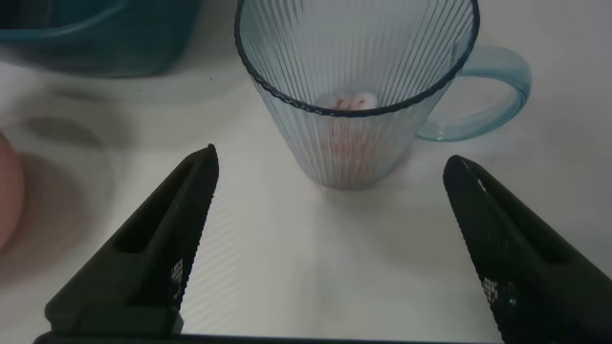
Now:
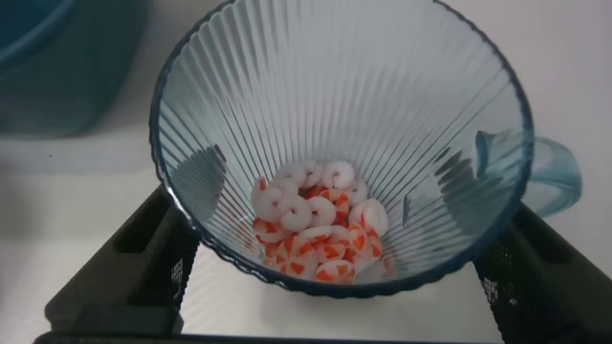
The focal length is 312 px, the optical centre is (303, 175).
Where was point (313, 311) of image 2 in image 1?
[339, 207]
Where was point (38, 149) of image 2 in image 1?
[130, 85]
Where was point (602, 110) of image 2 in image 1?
out of view
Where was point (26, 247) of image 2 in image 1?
[127, 155]
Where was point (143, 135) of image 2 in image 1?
[207, 74]
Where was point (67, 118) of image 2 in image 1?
[153, 57]
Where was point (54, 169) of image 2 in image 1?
[142, 100]
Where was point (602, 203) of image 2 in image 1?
[607, 130]
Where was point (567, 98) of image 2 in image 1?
[589, 37]
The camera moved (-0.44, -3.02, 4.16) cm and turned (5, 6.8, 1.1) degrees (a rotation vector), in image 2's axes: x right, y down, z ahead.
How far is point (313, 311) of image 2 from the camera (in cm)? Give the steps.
Match in image 1: (339, 207)
Lens distortion: small
Corrected for the turn = (339, 207) rotated by (-5, -6.8, -1.1) degrees = (303, 234)
Parallax in y = 234 - 311 = -77 px
Pixels from centre = 234 - 175 = 59 px
Depth = (focal length * move down - pixels from centre * move ahead) / parallax = (312 * (-3.02) - 59 * 4.16) / (-77) = (-942.24 - 245.44) / (-77) = -1187.68 / (-77) = 15.4 cm
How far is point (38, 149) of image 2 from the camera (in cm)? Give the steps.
Match in image 1: (130, 85)
Lens distortion: small
Corrected for the turn = (130, 85) rotated by (-5, -6.8, -1.1) degrees = (81, 112)
Parallax in x = 81 - 38 = 43 px
Pixels from centre = 81 - 303 = -222 px
Depth = (focal length * move right - pixels from centre * move ahead) / parallax = (312 * (-0.44) - (-222) * 4.16) / 43 = (-137.28 - (-923.52)) / 43 = 786.24 / 43 = 18.3 cm
